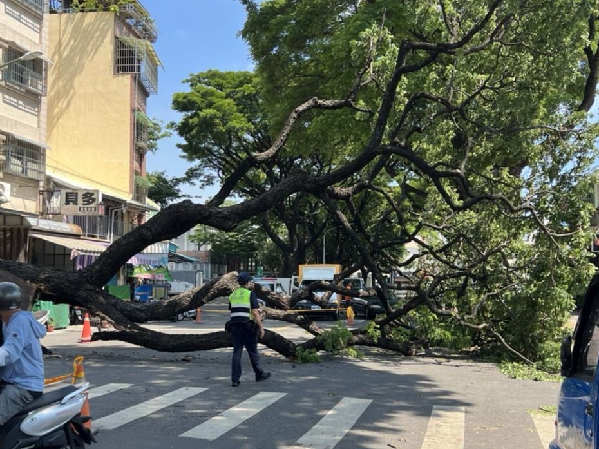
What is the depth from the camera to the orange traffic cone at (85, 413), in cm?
577.0
